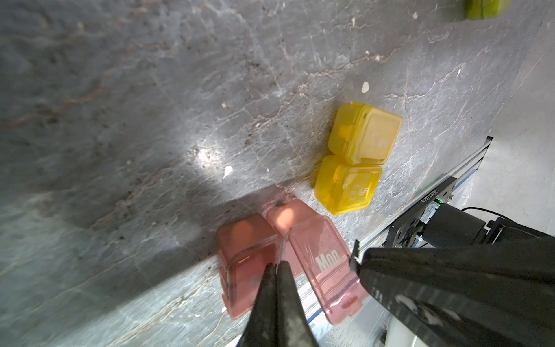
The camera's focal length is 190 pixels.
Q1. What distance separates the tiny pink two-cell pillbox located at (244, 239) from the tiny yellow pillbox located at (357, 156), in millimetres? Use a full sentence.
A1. The distance of the tiny pink two-cell pillbox located at (244, 239) from the tiny yellow pillbox located at (357, 156) is about 69 millimetres.

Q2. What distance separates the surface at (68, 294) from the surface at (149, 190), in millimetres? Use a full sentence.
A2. The distance of the surface at (68, 294) from the surface at (149, 190) is about 44 millimetres.

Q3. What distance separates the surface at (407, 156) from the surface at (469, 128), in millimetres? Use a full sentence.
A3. The distance of the surface at (407, 156) from the surface at (469, 128) is about 198 millimetres.

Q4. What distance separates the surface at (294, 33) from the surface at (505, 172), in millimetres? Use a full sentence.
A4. The distance of the surface at (294, 33) from the surface at (505, 172) is about 624 millimetres.

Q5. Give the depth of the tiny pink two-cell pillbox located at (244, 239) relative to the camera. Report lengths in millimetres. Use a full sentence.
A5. The range from the camera to the tiny pink two-cell pillbox located at (244, 239) is 88 millimetres.

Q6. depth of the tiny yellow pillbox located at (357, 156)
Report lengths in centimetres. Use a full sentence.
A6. Measured from the camera, the tiny yellow pillbox located at (357, 156) is 10.2 centimetres away.

